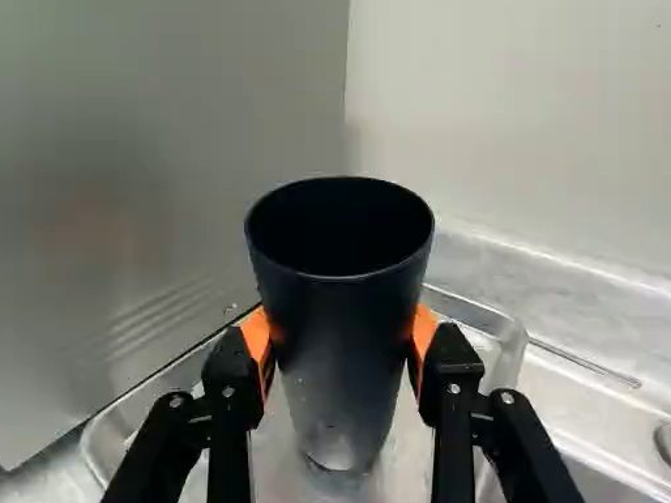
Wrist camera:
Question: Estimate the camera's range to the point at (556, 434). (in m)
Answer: Depth: 0.248 m.

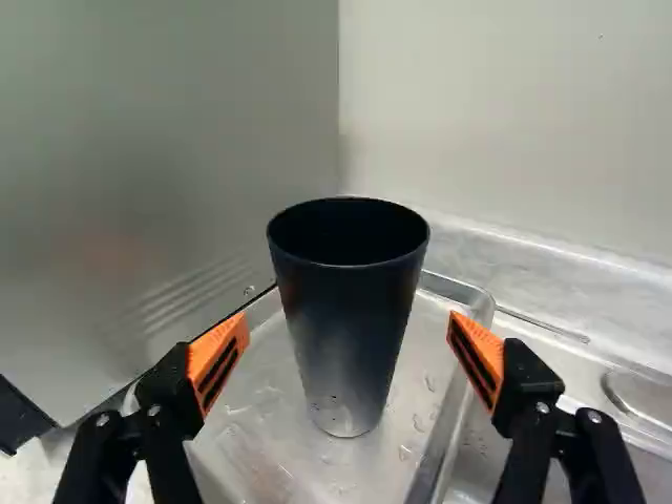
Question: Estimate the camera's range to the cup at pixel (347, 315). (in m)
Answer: Depth: 0.120 m.

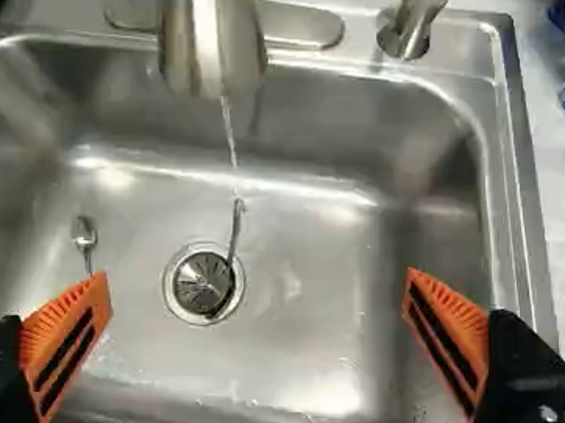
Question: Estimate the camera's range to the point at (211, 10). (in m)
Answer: Depth: 0.154 m.

